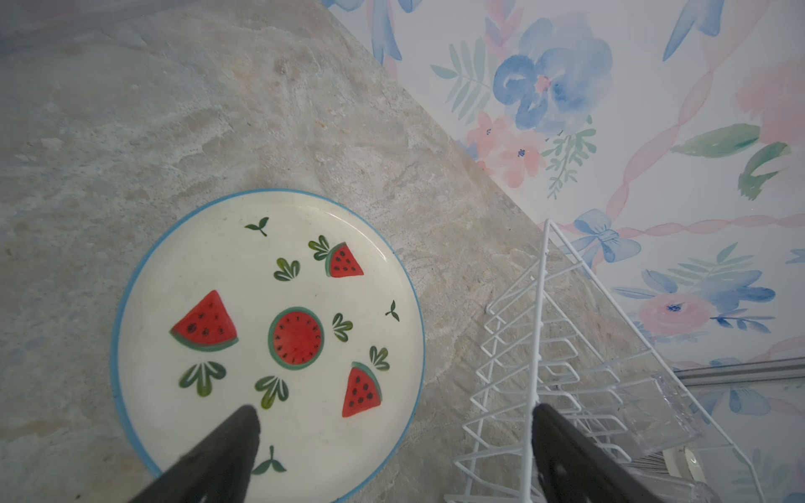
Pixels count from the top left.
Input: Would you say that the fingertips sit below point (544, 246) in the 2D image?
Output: Yes.
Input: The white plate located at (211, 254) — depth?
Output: About 19.6 cm.
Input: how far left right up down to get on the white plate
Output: Left 12.7 cm, up 0.2 cm.
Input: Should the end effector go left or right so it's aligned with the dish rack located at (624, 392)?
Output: Right.
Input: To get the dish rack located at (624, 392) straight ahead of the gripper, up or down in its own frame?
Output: Down.
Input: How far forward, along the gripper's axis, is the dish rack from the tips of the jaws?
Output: About 16.1 cm.
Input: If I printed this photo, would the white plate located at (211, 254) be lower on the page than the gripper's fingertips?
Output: No.
